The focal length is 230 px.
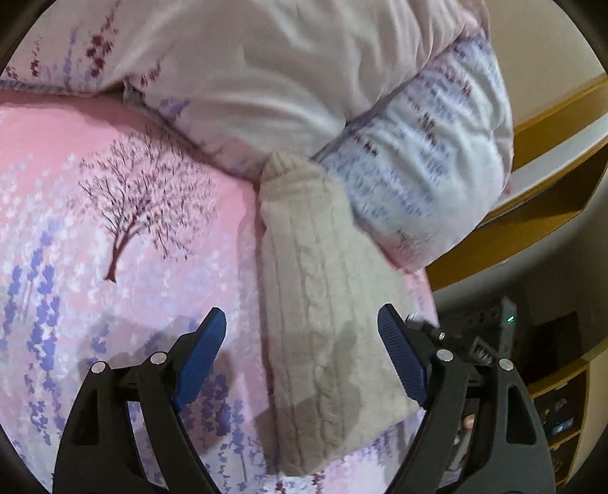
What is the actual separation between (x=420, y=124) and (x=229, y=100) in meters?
0.21

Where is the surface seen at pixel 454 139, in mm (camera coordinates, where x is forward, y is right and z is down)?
(232, 194, -139)

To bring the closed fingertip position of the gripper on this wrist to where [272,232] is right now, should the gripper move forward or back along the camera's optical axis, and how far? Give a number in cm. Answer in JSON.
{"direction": "forward", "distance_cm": 3.3}

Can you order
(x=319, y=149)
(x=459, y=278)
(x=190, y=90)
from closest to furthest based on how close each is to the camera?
(x=190, y=90) → (x=319, y=149) → (x=459, y=278)

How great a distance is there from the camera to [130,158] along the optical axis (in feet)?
0.40

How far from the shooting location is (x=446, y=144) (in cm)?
23.7

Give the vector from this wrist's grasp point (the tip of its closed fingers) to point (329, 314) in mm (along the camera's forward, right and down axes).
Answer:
(4, 16, 3)

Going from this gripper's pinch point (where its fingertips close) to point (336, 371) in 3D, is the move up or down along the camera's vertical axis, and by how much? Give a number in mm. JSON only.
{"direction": "down", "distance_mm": 34}

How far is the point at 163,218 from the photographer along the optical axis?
13.1 cm

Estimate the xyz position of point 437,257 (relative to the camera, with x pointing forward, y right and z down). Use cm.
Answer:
(41.4, 26.7, 1.7)

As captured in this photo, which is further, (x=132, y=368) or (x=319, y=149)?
(x=319, y=149)

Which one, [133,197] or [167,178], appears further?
[167,178]

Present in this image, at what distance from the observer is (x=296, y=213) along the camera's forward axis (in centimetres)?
16.4

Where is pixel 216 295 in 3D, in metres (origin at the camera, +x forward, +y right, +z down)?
(0.146, -0.057, 0.031)

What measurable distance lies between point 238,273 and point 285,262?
4.1 cm

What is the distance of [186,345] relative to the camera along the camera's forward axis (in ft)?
0.26

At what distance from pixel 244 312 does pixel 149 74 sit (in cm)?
17.5

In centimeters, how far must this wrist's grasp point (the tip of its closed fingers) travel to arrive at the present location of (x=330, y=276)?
2.9

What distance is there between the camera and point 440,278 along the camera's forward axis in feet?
5.01

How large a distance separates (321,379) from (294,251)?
8.0 centimetres

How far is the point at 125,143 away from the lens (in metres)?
0.12

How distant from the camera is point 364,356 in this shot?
134 mm

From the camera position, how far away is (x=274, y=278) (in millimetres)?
152

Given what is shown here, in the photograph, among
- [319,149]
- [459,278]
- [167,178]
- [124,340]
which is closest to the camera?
[124,340]

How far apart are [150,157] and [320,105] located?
14.1 cm
